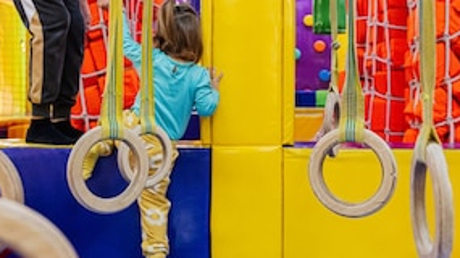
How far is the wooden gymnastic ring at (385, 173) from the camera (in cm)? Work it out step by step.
Endpoints: (363, 129), (362, 218)
Physical span ≈ 13.5 cm
Apparent span = √((363 − 362)² + (218 − 129)²) = 89 px
Focal length ≈ 700 px
Distance from the camera = focal length × physical span ÷ apparent span = 700 × 13.5 ÷ 89 = 106.2 cm
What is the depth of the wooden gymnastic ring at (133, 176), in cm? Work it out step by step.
Endpoints: (105, 121), (105, 214)
Physical span ≈ 15.4 cm
Apparent span = 214 − 121 = 93 px
Distance from the camera = focal length × physical span ÷ apparent span = 700 × 15.4 ÷ 93 = 115.9 cm
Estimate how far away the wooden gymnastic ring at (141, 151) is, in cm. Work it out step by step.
Endpoints: (145, 125), (145, 188)
Physical span ≈ 12.7 cm
Apparent span = 188 − 125 = 63 px
Distance from the camera = focal length × physical span ÷ apparent span = 700 × 12.7 ÷ 63 = 141.1 cm
